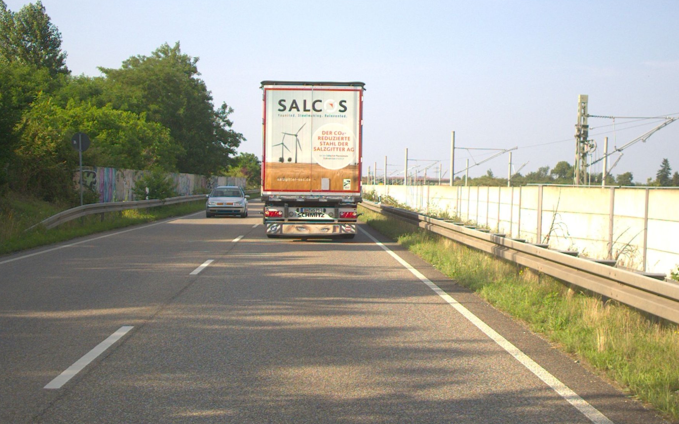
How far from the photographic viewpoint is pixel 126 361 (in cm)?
1107

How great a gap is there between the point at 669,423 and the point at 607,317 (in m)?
4.54

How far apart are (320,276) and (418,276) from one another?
1.58 meters

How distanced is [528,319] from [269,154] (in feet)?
60.3

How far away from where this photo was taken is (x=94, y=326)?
1375 centimetres

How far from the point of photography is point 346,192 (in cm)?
3256

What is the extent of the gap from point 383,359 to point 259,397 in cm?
231

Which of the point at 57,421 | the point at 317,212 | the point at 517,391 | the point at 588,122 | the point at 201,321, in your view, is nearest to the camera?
the point at 57,421

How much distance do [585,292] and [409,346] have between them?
14.8 feet

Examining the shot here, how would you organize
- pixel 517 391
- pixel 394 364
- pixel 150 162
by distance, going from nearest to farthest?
pixel 517 391 → pixel 394 364 → pixel 150 162

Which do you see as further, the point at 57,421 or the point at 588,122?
the point at 588,122

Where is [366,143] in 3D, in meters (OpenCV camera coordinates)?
(0.67, -1.68, 32.40)

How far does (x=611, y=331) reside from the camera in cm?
1231

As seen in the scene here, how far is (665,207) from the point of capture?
44180 millimetres

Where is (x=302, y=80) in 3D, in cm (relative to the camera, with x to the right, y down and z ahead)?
(-90, -322, 3241)

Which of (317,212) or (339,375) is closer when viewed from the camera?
(339,375)

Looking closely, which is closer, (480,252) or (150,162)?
(480,252)

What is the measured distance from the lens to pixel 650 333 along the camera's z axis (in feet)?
38.1

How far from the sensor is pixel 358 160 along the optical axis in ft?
106

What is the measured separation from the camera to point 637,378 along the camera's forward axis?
9.84m

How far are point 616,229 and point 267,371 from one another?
4154 cm

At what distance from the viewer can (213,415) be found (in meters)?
8.70

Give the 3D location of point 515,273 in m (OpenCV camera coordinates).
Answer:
(2.72, 0.95, 20.39)
